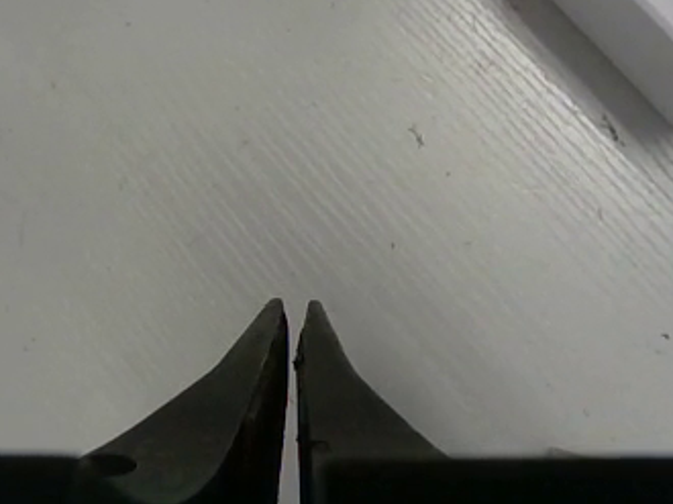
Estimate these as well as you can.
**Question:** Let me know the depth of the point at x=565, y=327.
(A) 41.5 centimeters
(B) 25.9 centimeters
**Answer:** B

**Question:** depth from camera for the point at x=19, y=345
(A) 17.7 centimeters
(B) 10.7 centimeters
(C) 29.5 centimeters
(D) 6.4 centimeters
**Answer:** C

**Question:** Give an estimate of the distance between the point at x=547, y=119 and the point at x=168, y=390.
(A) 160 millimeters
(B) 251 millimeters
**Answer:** A

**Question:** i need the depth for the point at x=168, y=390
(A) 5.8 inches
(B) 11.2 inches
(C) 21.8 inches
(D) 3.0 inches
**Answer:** B

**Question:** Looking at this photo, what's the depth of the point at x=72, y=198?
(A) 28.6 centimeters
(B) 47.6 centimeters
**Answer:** A

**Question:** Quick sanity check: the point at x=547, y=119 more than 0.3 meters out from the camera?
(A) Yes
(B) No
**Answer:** B

